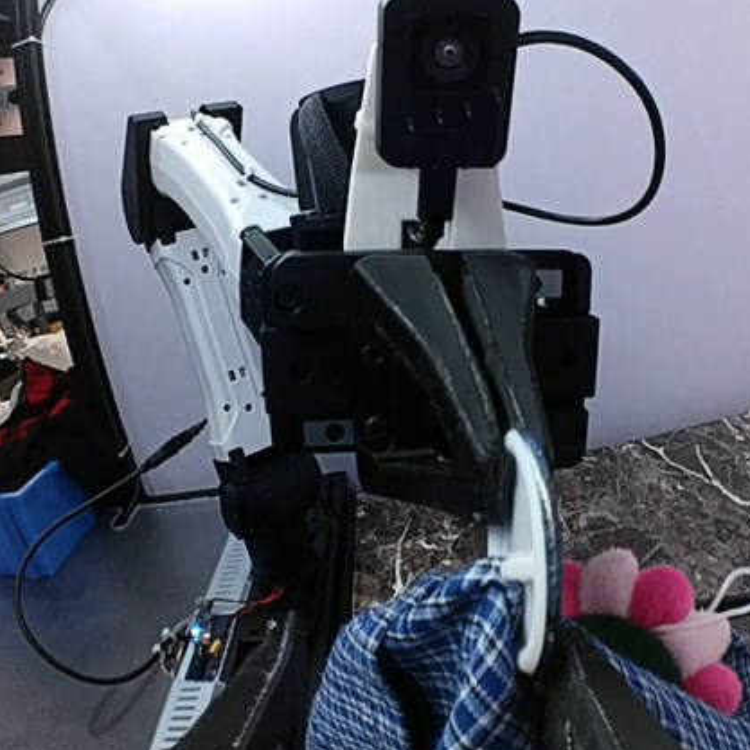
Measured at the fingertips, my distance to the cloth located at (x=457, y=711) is 12 millimeters.
